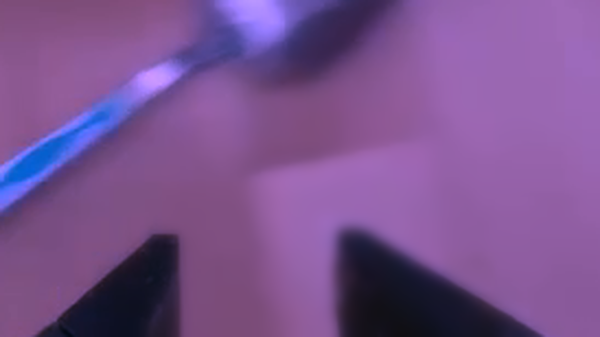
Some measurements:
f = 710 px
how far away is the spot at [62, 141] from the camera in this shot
164 millimeters
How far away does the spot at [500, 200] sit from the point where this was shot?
182 millimeters
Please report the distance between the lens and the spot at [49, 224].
165 millimeters
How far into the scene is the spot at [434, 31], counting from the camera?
183 millimeters
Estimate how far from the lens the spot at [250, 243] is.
173 millimeters
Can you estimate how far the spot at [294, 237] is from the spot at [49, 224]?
60 millimeters
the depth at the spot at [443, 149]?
181 millimeters
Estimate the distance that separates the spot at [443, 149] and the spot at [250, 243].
53 millimeters
